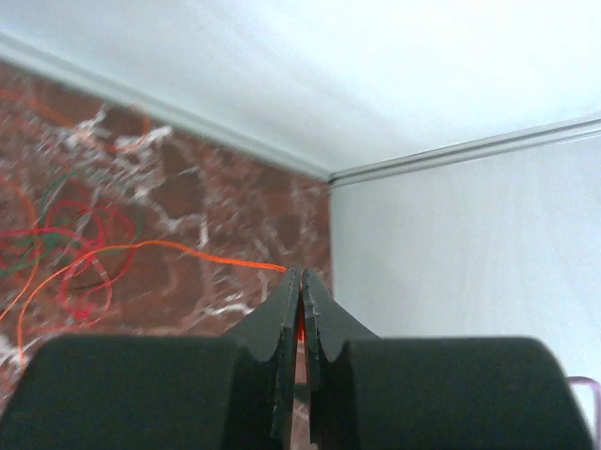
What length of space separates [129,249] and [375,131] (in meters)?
0.45

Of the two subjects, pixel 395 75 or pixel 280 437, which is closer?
pixel 280 437

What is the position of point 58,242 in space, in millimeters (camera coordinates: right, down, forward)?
(-271, 20, 411)

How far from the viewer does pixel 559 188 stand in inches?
25.44

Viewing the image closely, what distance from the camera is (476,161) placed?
2.390ft

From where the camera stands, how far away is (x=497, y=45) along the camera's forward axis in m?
0.41

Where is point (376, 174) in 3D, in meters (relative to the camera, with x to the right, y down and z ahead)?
(0.175, -0.117, 0.847)

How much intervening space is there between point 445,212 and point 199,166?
1.618 ft

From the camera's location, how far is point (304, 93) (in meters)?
0.53

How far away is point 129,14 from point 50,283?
0.963ft

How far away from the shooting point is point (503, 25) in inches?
14.93

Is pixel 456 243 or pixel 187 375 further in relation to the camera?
pixel 456 243

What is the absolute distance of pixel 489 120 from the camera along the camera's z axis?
0.62 metres

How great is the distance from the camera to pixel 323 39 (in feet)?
1.32

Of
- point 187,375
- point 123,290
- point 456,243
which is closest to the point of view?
point 187,375

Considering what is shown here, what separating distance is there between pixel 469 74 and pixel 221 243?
1.417 feet

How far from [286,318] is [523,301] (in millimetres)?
718

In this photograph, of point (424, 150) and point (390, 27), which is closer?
point (390, 27)

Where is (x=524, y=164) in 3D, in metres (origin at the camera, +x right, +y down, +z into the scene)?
(0.417, -0.112, 0.681)

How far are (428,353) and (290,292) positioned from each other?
80mm

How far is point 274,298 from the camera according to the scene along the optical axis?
4.19 inches

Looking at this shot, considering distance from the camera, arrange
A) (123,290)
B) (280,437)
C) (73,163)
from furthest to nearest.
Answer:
(123,290)
(73,163)
(280,437)

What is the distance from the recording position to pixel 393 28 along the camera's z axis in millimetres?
385
